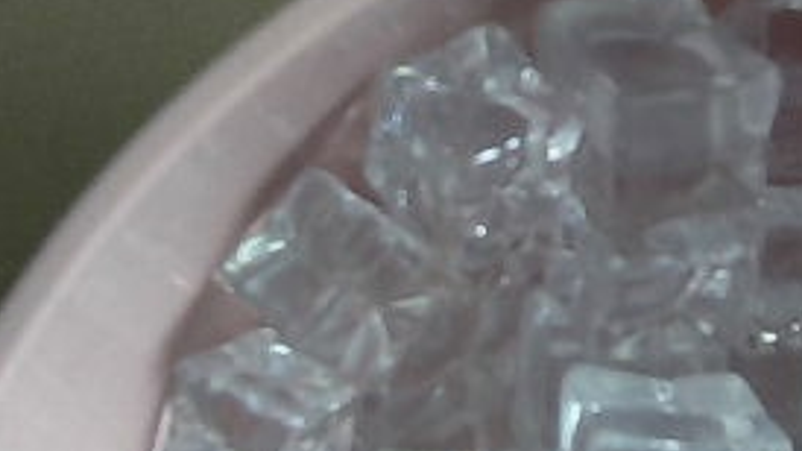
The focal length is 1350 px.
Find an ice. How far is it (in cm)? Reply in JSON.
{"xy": [674, 98], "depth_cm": 16.2}
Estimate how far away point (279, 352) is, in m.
0.16
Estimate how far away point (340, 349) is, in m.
0.17
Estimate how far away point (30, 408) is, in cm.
12.6
